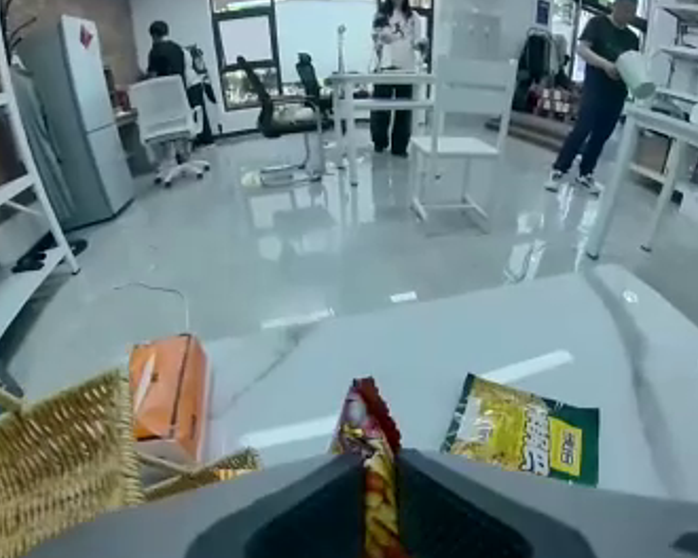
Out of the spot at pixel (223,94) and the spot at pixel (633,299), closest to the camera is the spot at pixel (633,299).
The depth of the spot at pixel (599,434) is twenty-nine centimetres.
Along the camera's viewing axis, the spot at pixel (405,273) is one hundred thirty-four centimetres out.
